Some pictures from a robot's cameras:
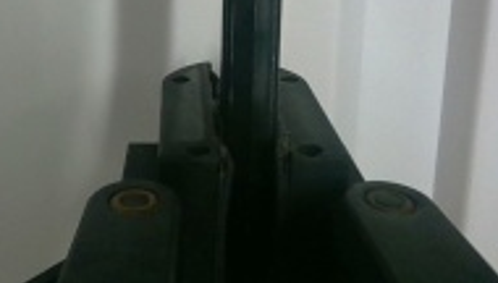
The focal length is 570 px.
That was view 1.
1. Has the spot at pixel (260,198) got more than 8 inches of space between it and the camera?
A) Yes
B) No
B) No
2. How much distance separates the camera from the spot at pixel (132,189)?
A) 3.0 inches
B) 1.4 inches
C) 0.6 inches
A) 3.0 inches
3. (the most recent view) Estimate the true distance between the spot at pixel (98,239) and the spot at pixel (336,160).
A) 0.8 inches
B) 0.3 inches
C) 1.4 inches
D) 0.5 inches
C) 1.4 inches
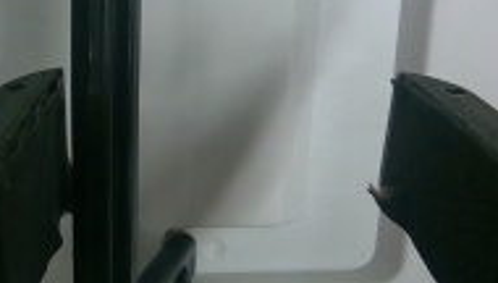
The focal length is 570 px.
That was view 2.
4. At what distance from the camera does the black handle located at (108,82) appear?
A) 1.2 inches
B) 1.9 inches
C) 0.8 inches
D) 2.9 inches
D) 2.9 inches
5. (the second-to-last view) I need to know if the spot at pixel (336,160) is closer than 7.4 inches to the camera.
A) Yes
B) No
A) Yes
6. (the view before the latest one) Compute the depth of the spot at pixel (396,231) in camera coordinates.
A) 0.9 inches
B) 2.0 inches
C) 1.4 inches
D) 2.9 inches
D) 2.9 inches
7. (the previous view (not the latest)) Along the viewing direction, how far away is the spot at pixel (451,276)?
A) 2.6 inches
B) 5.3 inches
A) 2.6 inches
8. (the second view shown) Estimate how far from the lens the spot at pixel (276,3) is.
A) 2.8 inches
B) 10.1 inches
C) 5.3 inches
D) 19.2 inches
C) 5.3 inches
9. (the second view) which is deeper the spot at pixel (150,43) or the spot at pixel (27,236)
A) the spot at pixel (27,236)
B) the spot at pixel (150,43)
B) the spot at pixel (150,43)
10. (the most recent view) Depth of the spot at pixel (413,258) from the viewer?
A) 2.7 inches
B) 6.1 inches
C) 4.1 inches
B) 6.1 inches
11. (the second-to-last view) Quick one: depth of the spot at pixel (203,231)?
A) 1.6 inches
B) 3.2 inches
B) 3.2 inches
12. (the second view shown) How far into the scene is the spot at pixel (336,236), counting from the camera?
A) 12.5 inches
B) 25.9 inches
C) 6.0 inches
C) 6.0 inches
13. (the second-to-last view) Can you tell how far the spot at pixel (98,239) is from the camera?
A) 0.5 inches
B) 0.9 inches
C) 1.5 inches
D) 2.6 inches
D) 2.6 inches
